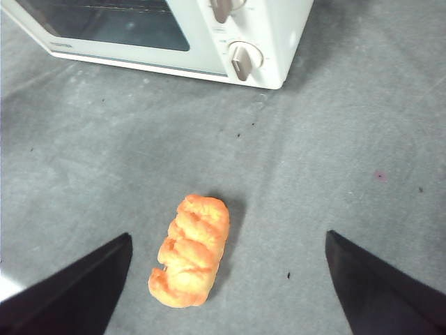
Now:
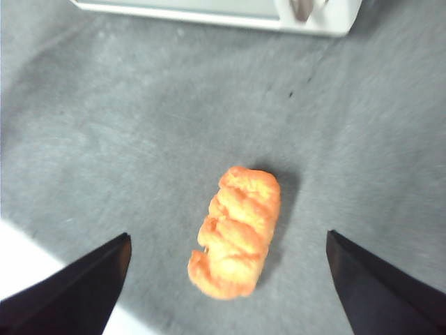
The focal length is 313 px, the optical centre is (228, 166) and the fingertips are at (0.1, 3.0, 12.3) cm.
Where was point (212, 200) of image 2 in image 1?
[171, 223]
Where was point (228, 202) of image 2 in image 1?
[185, 224]
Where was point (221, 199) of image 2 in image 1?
[179, 222]
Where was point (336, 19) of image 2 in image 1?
[270, 80]
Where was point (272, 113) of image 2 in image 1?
[223, 150]
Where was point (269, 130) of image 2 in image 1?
[220, 164]
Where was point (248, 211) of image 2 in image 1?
[201, 231]
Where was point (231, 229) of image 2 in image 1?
[186, 247]
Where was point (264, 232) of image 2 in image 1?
[214, 249]
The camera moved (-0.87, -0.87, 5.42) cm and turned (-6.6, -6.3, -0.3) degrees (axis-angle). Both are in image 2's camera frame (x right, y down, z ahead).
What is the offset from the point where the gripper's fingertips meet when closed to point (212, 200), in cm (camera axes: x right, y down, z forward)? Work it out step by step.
Match in image 1: (171, 223)
Lens distortion: small, but the point shifts too little to triangulate reliably
Estimated depth: about 26.9 cm
Right of the camera = (x - centre x) * depth / focal length = (212 - 228) * 26.9 / 313 = -1.4 cm
Down from the camera = (y - centre y) * depth / focal length = (200 - 166) * 26.9 / 313 = 2.9 cm
Offset = (right, down, depth) - fingertips = (-1.4, 2.9, 26.9) - (0.1, 3.0, 12.3) = (-1.5, -0.1, 14.6) cm
Would the fingertips close on that exact spot? no
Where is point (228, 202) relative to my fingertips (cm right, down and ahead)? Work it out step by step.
Match in image 1: (185, 224)
Lens distortion: small
With the camera's turn undone = (185, 224) rotated by (6.6, 6.3, 0.3) degrees = (220, 187)
Shift in y = 187 - 202 = -15 px
Pixels from centre = 187 - 166 = 21 px
Depth = (focal length * move down - pixels from centre * move ahead) / shift = (313 * (-0.87) - 21 * 5.42) / (-15) = (-272.31 - 113.82) / (-15) = -386.13 / (-15) = 25.7 cm
Right of the camera = (x - centre x) * depth / focal length = (228 - 228) * 25.7 / 313 = 0.0 cm
Down from the camera = (y - centre y) * depth / focal length = (202 - 166) * 25.7 / 313 = 3.0 cm
Offset = (right, down, depth) - fingertips = (0.0, 3.0, 25.7) - (0.1, 3.0, 12.3) = (-0.1, 0.0, 13.4) cm
Would the fingertips close on that exact spot? no
